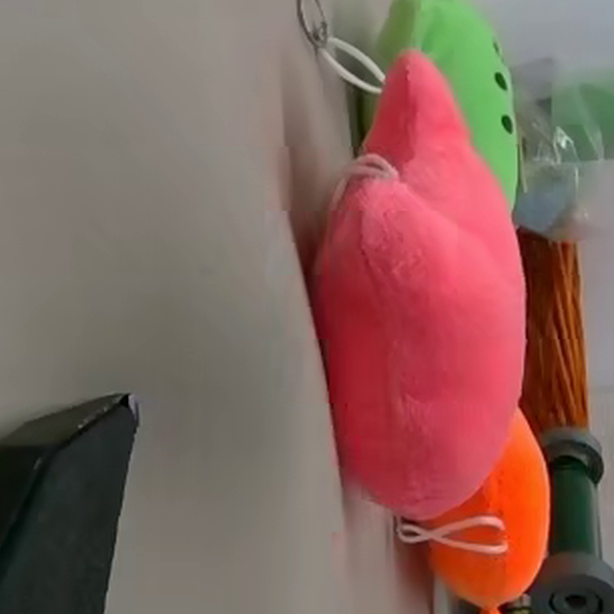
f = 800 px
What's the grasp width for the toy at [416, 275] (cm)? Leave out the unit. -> 4.6
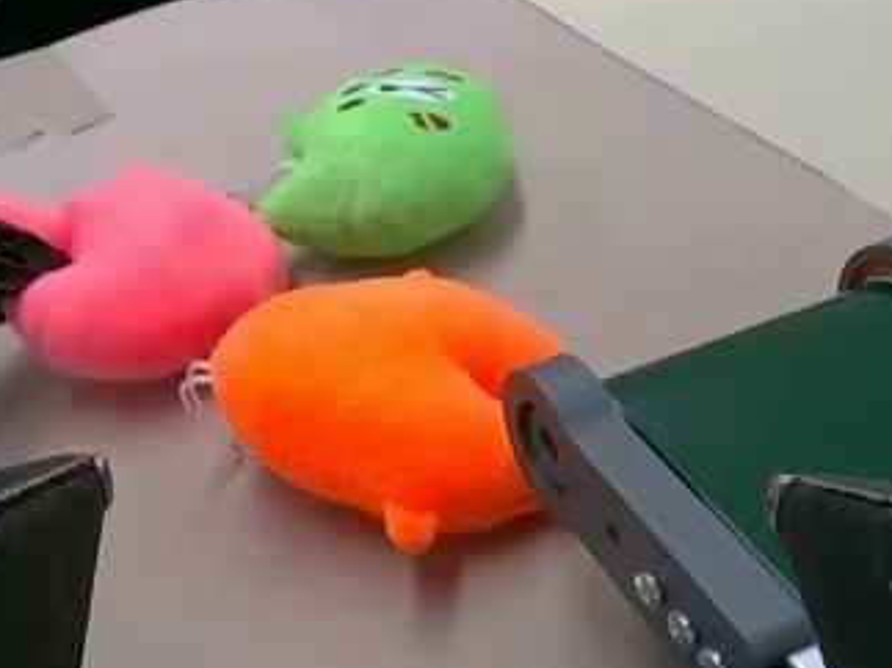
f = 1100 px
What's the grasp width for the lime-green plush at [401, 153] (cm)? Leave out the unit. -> 10.1
